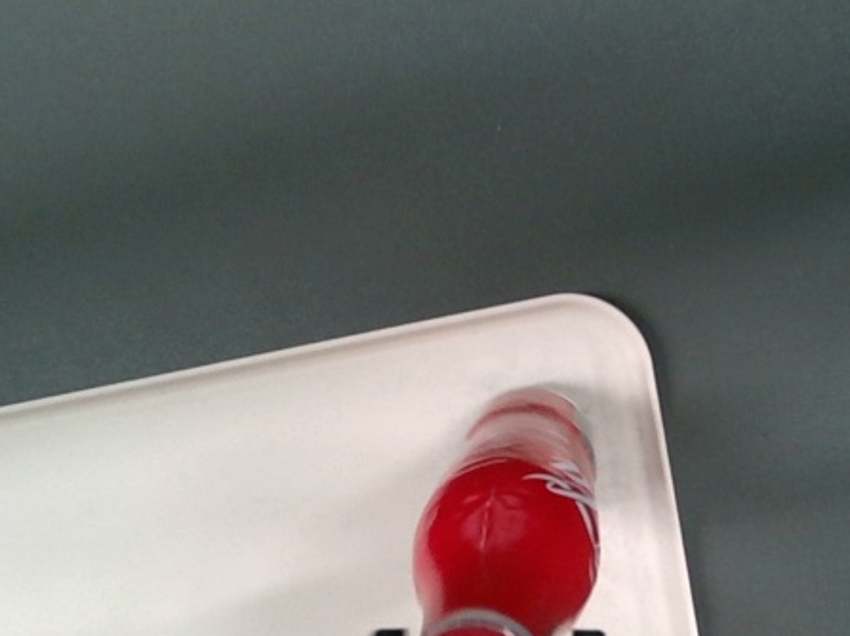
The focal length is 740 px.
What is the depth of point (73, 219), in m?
0.31
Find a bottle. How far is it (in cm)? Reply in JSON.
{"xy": [500, 568], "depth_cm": 15.7}
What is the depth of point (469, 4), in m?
0.29
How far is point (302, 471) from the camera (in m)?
0.32
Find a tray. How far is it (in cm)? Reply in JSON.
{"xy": [172, 572], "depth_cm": 33.4}
